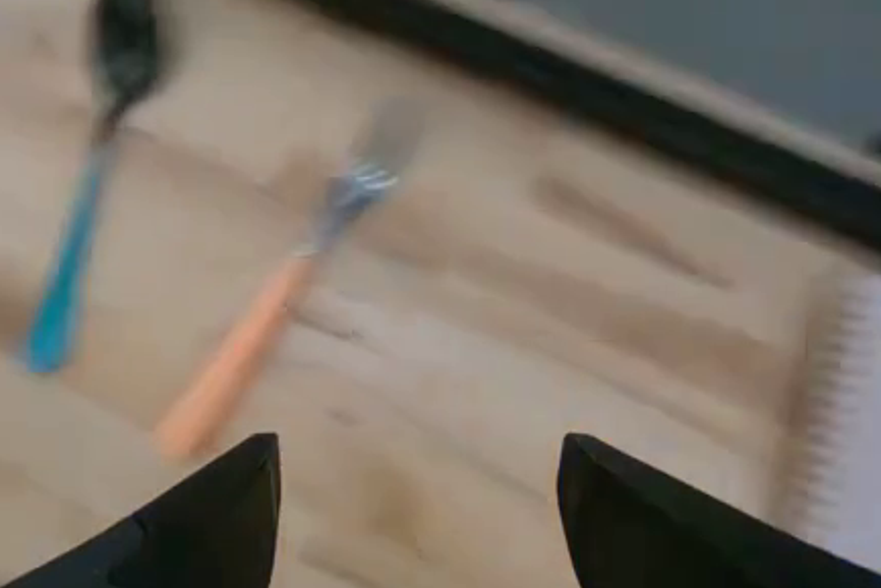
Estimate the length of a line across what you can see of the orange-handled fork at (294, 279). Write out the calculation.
Real span: about 20.7 cm
Opposite edges: (171, 457), (414, 108)
Span in the image = sqrt((414 - 171)^2 + (457 - 108)^2) = 425 px
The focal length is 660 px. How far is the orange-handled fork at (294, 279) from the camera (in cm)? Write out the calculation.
Distance from the camera = focal length * real span / span in the image = 660 * 20.7 / 425 = 32.1 cm
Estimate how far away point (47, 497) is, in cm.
30.9
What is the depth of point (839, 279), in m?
0.302
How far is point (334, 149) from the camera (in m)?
0.324
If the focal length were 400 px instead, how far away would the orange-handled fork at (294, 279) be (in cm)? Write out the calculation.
Distance from the camera = focal length * real span / span in the image = 400 * 20.7 / 425 = 19.5 cm
